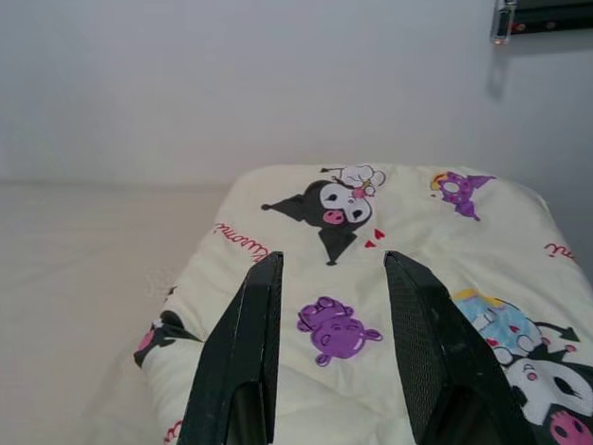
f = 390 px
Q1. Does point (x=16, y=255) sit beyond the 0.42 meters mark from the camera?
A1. yes

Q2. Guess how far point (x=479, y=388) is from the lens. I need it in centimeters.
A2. The camera is 6.9 centimeters from point (x=479, y=388).

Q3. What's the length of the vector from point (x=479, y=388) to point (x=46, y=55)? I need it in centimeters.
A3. approx 111.4 centimeters

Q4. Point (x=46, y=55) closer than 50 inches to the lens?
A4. yes

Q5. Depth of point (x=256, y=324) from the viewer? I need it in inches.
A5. I'd say 3.1 inches.

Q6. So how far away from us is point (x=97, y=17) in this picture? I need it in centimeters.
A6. Looks like 82.7 centimeters.

